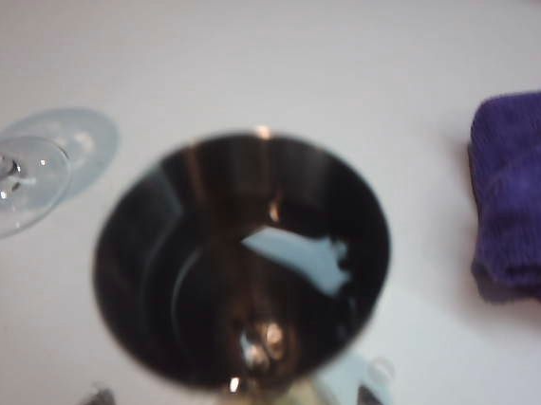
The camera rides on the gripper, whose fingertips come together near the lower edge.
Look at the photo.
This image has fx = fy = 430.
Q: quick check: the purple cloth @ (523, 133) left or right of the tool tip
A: right
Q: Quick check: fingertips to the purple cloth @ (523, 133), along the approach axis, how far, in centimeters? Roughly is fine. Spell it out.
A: fifteen centimetres
